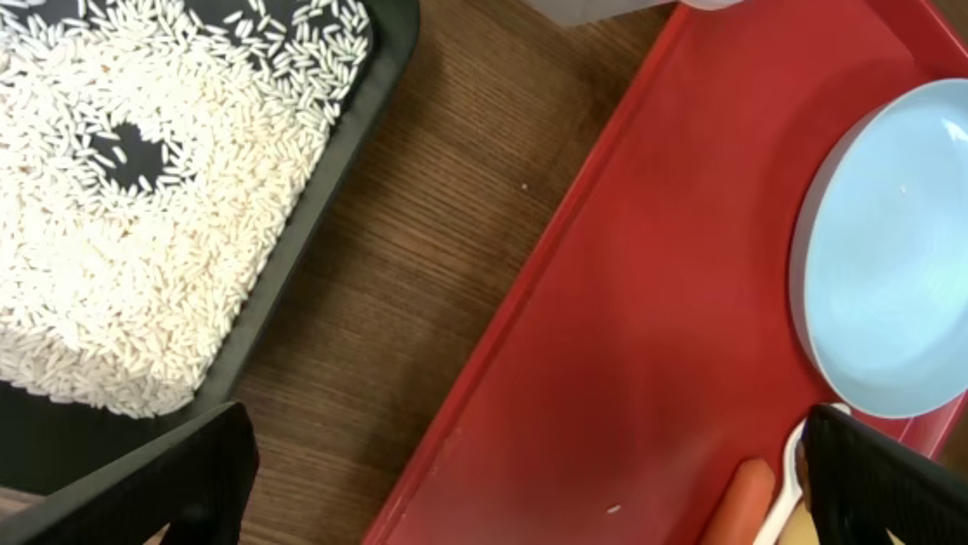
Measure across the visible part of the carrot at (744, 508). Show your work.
True size ~ 2.3 cm
Endpoints: (724, 498), (764, 518)
Size in the image = sqrt((764 - 724)**2 + (518 - 498)**2) = 45 px
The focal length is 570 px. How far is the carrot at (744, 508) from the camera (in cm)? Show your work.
Distance = focal length * true size / size in the image = 570 * 2.3 / 45 = 29.1 cm
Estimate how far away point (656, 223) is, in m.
0.260
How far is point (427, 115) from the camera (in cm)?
21.9
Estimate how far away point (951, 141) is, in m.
0.316
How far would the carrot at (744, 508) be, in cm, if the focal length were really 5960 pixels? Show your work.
Distance = focal length * true size / size in the image = 5960 * 2.3 / 45 = 304.6 cm
